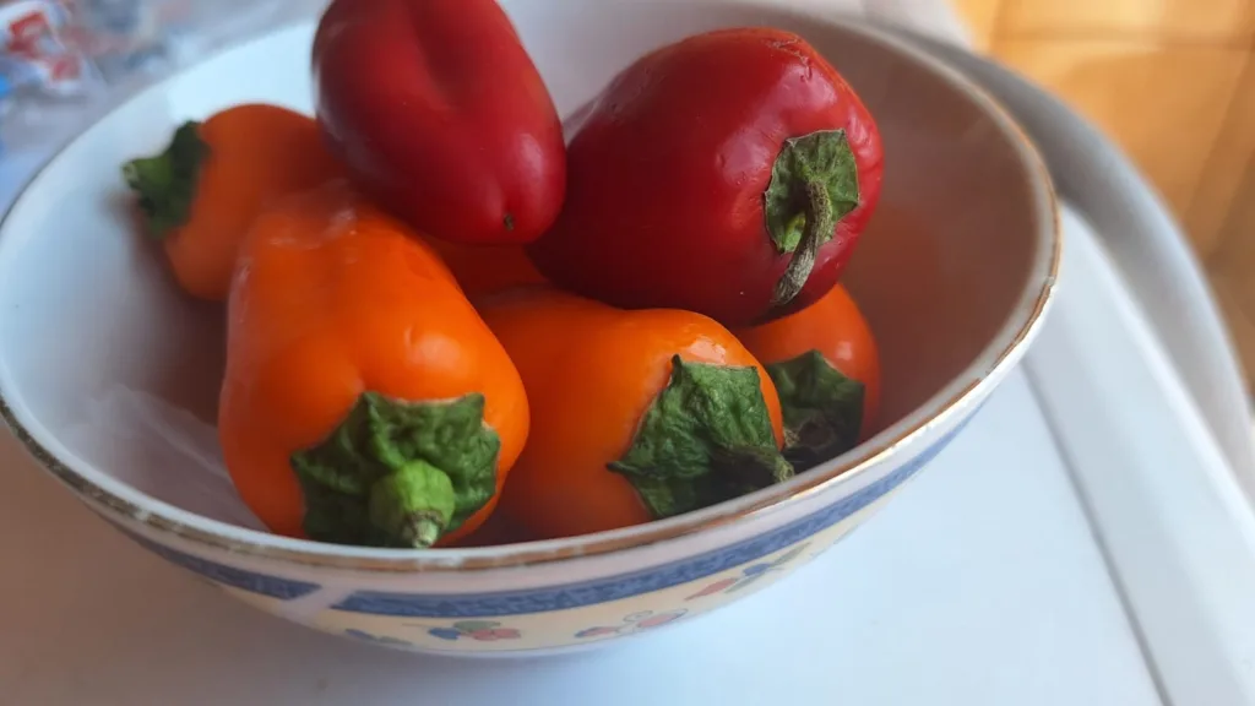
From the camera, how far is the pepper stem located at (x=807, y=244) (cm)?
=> 24.0 centimeters
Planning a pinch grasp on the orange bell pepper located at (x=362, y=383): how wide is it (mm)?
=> 40 millimeters
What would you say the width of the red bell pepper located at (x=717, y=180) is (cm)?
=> 4.6 centimeters
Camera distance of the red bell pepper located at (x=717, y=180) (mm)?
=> 238 millimeters
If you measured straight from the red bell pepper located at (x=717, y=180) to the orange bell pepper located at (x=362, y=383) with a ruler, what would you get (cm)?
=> 6.5 centimeters
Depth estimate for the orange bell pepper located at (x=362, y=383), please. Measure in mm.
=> 211 millimeters
